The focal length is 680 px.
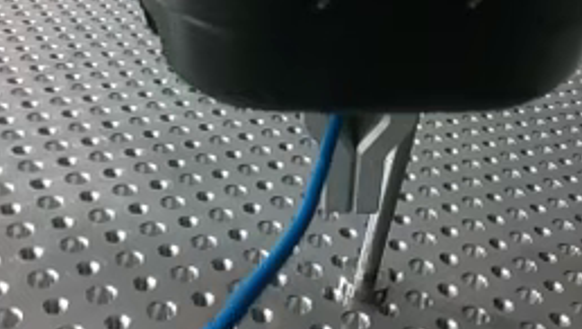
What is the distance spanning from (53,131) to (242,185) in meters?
0.091

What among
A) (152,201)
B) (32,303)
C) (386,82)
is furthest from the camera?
(152,201)

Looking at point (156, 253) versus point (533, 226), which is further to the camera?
point (533, 226)

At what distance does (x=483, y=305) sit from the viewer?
0.800 feet

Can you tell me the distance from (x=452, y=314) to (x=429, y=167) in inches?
4.29

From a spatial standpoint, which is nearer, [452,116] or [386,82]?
[386,82]

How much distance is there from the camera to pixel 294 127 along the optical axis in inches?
13.76

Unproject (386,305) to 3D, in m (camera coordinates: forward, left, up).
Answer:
(0.236, -0.033, -0.049)

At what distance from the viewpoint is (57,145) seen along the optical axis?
300 mm

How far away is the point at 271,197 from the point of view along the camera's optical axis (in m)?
0.287

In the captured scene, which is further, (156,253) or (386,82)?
(156,253)

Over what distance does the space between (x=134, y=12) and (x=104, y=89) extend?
5.33 inches

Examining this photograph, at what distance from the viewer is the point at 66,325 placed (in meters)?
0.205

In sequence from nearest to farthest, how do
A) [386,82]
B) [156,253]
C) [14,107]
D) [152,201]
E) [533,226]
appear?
[386,82]
[156,253]
[152,201]
[533,226]
[14,107]

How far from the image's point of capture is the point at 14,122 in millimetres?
309

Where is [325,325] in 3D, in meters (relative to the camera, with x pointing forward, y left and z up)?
(0.222, -0.011, -0.052)

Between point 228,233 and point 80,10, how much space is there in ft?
0.857

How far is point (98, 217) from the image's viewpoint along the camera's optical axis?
25.8cm

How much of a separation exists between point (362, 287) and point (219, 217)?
66 mm

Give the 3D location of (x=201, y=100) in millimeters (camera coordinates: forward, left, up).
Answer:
(365, 47, 34)

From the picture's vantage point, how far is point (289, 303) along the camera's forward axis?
9.09 inches

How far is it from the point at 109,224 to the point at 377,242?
98mm

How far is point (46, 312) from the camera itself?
0.698ft
